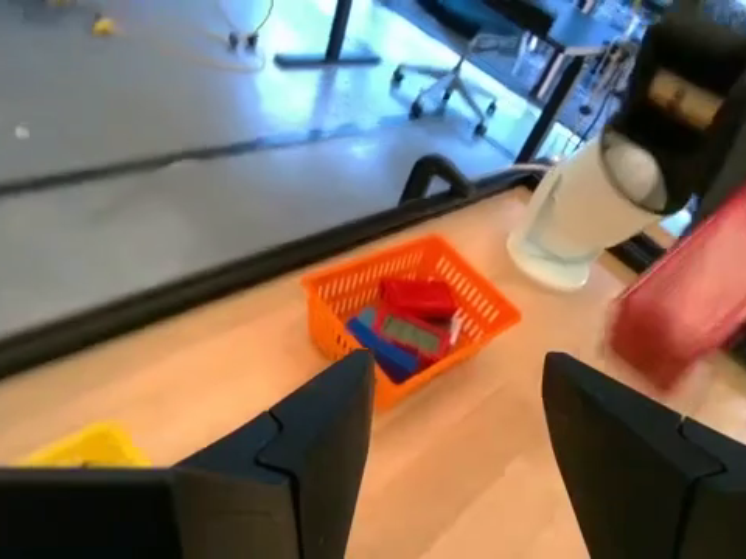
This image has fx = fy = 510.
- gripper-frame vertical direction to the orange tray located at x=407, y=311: down
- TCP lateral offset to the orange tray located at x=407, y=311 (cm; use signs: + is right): -1.3
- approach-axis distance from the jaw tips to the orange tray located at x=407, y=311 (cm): 29.1
